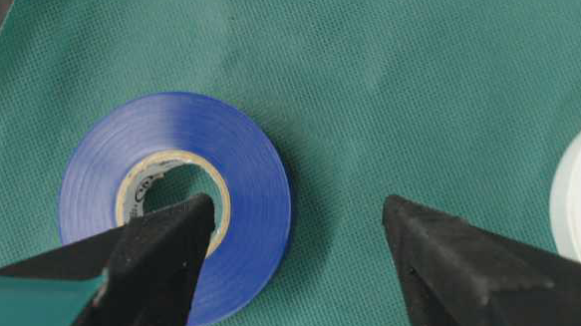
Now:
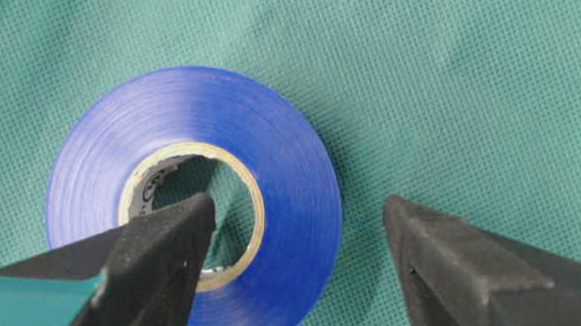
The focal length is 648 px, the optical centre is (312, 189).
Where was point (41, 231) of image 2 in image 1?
[53, 230]
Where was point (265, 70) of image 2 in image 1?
[233, 96]
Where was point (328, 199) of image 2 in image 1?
[279, 192]
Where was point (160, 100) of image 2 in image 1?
[149, 118]
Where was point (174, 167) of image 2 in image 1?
[161, 174]
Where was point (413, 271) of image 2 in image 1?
on the gripper
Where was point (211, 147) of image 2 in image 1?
[189, 153]
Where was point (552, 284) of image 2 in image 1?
on the gripper
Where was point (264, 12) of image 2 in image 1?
[232, 51]
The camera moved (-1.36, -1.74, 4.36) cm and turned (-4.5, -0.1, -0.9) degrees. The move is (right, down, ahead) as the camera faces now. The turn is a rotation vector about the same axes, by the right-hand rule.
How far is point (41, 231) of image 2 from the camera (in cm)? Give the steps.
In image 1: (53, 230)
Lens distortion: small
Corrected for the turn = (53, 230) rotated by (4.5, 0.1, 0.9) degrees = (55, 175)
Disparity in y = 175 - 231 = -56 px
Pixels from centre = 175 - 189 = -14 px
Depth = (focal length * move down - pixels from centre * move ahead) / disparity = (648 * (-1.74) - (-14) * 4.36) / (-56) = (-1127.52 - (-61.04)) / (-56) = -1066.48 / (-56) = 19.0 cm
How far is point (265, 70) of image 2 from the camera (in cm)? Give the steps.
In image 1: (233, 96)
Lens distortion: small
Corrected for the turn = (233, 96) rotated by (4.5, 0.1, 0.9) degrees = (235, 42)
Disparity in x = 235 - 265 = -30 px
Pixels from centre = 235 - 312 = -77 px
Depth = (focal length * move right - pixels from centre * move ahead) / disparity = (648 * (-1.36) - (-77) * 4.36) / (-30) = (-881.28 - (-335.72)) / (-30) = -545.56 / (-30) = 18.2 cm
